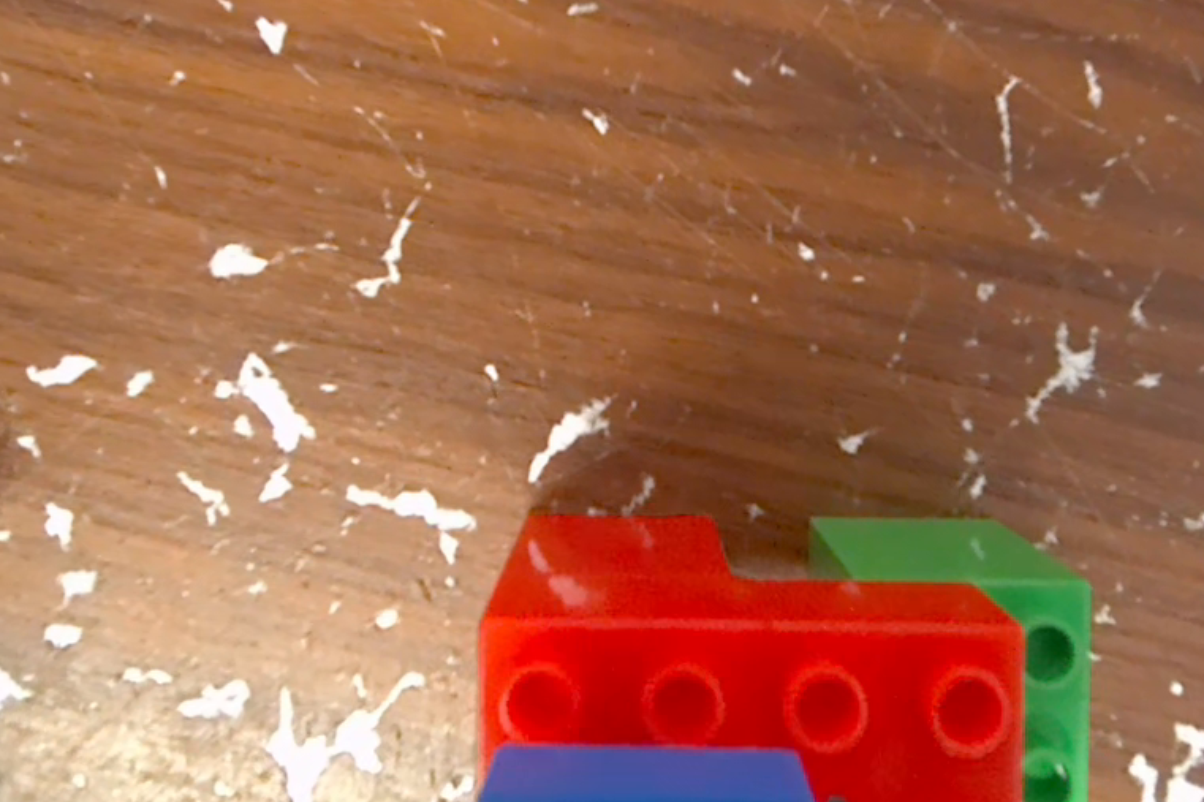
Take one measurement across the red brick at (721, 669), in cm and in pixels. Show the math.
True size ≈ 6.5 cm
Opposite edges: (492, 596), (1026, 767)
Apparent size = √((1026 - 492)² + (767 - 596)²) = 561 px
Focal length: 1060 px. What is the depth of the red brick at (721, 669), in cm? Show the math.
Distance = focal length × true size / apparent size = 1060 × 6.5 / 561 = 12.3 cm
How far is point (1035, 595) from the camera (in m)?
0.14
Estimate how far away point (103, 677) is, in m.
0.18
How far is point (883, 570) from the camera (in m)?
0.15
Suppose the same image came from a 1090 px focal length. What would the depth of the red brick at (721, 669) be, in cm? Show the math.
Distance = focal length × true size / apparent size = 1090 × 6.5 / 561 = 12.6 cm
